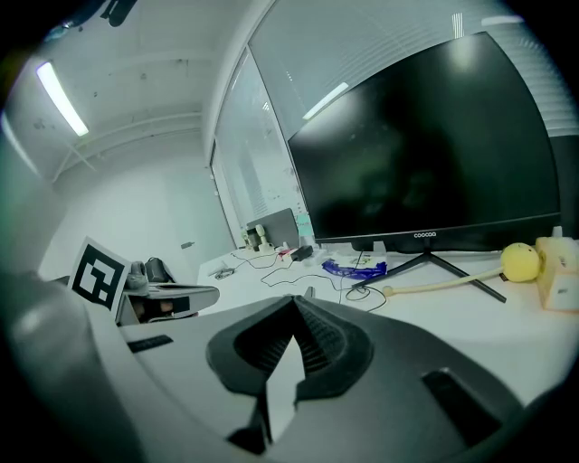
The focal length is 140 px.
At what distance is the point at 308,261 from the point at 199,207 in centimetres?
247.3

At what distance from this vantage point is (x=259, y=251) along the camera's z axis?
42.34 inches

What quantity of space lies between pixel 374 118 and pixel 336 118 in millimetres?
96

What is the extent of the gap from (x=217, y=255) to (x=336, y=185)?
8.312ft

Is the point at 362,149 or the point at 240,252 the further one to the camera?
the point at 240,252

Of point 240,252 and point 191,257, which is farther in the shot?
point 191,257

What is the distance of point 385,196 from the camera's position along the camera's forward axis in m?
0.249

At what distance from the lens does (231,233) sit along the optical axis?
244.6 cm

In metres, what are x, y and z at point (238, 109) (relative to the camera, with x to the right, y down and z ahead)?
(-0.466, -1.049, 0.926)

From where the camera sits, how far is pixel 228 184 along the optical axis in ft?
5.273

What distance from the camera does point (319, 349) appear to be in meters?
0.070

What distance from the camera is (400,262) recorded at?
0.303 metres

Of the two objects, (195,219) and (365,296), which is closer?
(365,296)

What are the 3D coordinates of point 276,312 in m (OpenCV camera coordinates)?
(-0.010, 0.052, 0.079)

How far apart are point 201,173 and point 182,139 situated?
3.039ft

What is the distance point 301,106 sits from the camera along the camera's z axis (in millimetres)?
491

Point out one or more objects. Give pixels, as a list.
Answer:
- monitor (426, 153)

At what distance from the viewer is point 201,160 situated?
2.236m
